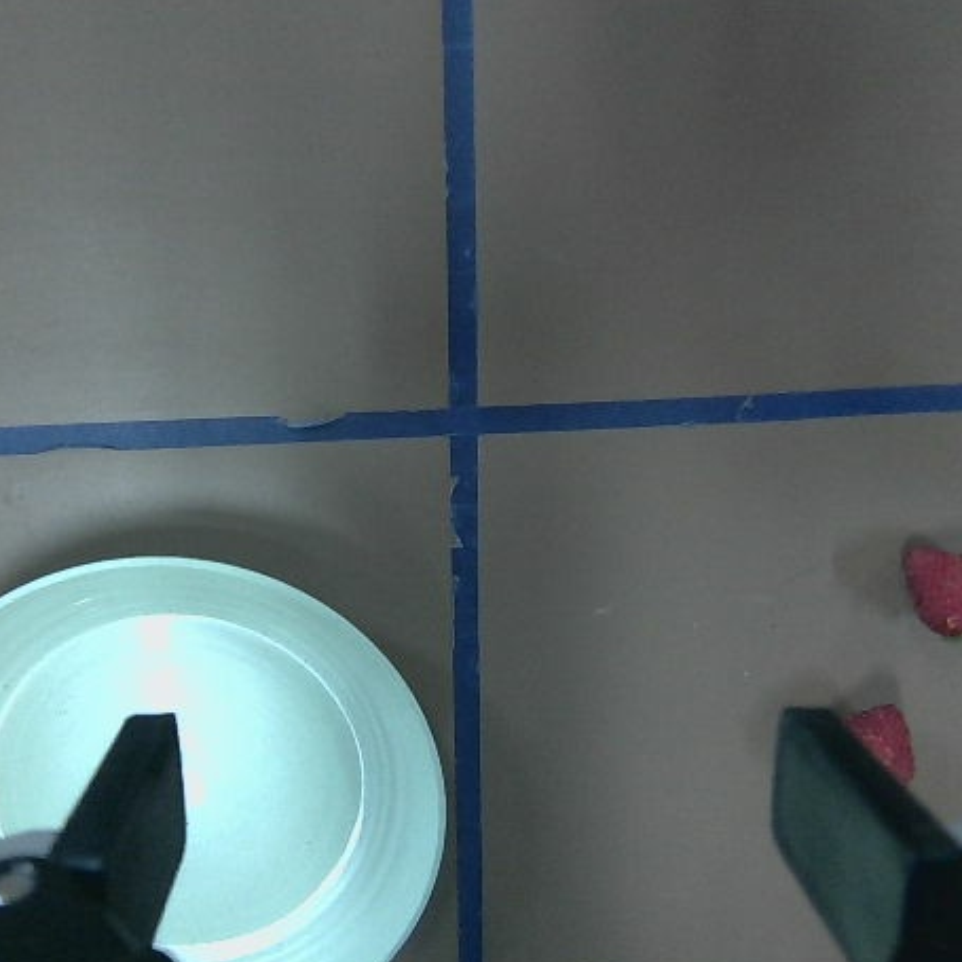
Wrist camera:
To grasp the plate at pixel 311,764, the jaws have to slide left.
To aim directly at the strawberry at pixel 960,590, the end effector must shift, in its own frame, down.
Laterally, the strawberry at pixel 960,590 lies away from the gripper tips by 18 cm right.
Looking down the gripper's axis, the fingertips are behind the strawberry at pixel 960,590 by 19 cm.
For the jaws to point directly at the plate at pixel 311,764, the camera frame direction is down.
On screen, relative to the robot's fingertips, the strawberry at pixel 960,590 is higher.
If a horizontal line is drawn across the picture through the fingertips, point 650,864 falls below it.
